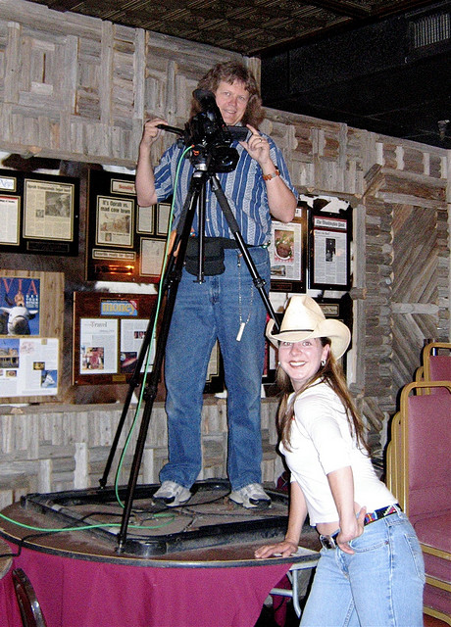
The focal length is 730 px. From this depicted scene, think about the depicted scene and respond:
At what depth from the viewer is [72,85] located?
357cm

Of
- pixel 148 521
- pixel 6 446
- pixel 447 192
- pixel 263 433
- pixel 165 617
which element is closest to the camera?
pixel 165 617

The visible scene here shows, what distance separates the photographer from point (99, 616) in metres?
2.19

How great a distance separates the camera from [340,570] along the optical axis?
1.99 meters

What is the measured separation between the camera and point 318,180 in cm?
443

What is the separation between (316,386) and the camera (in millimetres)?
2123

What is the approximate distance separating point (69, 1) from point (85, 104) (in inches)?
18.6

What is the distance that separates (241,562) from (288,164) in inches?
106

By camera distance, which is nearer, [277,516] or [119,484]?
[277,516]

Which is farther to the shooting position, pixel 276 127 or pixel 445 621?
pixel 276 127

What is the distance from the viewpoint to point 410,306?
4.89 meters

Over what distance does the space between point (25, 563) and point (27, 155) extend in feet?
6.22

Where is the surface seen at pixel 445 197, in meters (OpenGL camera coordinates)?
(1.56, 0.82, -5.16)

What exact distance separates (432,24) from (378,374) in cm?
207

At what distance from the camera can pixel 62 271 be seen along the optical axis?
352 cm

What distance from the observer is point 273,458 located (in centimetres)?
411

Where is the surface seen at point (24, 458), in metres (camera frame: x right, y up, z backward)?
(-0.93, -0.67, -3.35)

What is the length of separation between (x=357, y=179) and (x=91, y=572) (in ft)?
10.4

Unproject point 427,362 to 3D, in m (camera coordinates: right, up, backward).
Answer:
(1.13, -0.28, -4.06)

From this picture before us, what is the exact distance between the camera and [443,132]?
508cm

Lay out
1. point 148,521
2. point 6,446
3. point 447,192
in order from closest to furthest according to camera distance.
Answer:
point 148,521 < point 6,446 < point 447,192

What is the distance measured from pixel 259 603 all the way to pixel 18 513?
3.48 feet
